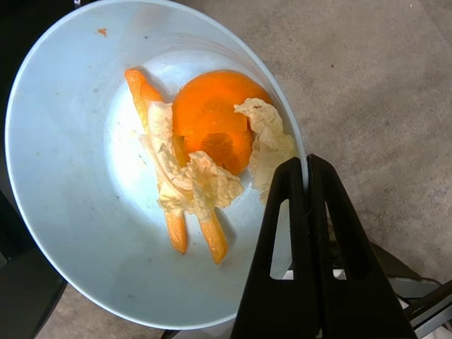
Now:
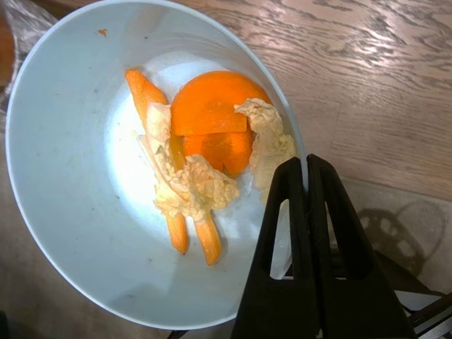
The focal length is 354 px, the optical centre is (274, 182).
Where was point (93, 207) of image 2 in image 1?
moved
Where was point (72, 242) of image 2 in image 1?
moved
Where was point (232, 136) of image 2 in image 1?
moved
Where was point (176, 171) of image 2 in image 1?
moved
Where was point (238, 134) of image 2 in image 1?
moved
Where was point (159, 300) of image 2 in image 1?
moved
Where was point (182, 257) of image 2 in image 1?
moved
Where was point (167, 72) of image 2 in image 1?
moved
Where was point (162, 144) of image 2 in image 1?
moved
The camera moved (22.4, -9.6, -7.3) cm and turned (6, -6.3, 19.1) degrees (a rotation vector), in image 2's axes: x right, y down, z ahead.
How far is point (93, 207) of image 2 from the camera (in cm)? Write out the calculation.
Match in image 1: it moved, so can't triangulate
Estimated depth ≈ 16.0 cm
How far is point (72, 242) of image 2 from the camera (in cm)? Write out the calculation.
Match in image 1: it moved, so can't triangulate
Estimated depth ≈ 14.7 cm
